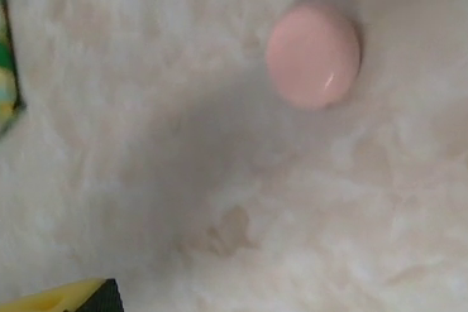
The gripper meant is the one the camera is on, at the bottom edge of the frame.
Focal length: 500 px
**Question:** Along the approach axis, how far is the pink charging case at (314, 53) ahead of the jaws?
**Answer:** About 14.2 cm

